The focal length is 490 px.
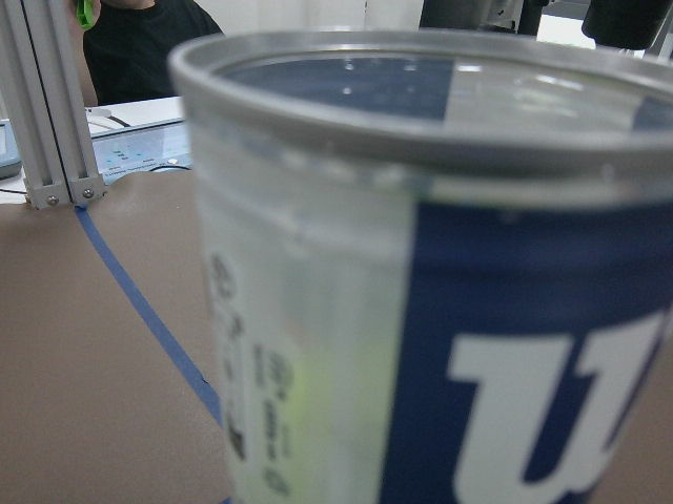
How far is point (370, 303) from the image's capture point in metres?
0.12

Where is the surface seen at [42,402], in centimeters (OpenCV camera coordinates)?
(-17.3, 8.8, 28.7)

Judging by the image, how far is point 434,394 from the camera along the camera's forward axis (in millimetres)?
122

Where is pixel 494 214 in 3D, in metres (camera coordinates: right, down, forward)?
(0.036, -0.009, 0.112)

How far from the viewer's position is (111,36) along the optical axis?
48.20 inches

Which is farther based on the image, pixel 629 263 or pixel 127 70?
pixel 127 70

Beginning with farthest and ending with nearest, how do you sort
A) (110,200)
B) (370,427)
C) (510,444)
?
(110,200)
(370,427)
(510,444)

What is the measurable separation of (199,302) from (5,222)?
0.763 ft

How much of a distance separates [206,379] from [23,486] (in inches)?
4.19

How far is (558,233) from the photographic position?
0.379 ft

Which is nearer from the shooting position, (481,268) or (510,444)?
(481,268)

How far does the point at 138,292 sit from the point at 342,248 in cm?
31.0

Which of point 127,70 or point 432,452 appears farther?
point 127,70

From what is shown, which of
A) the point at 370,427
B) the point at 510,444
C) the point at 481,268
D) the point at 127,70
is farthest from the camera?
the point at 127,70

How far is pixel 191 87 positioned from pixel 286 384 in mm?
109

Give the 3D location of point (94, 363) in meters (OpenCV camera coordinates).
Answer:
(-0.157, 0.071, 0.315)

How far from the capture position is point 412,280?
0.373 feet

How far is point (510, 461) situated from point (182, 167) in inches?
28.51

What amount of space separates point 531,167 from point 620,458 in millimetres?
236

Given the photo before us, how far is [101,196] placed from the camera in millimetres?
504

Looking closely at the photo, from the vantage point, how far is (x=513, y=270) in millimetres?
114

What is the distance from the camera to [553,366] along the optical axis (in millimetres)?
131

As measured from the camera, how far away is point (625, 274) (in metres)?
0.13
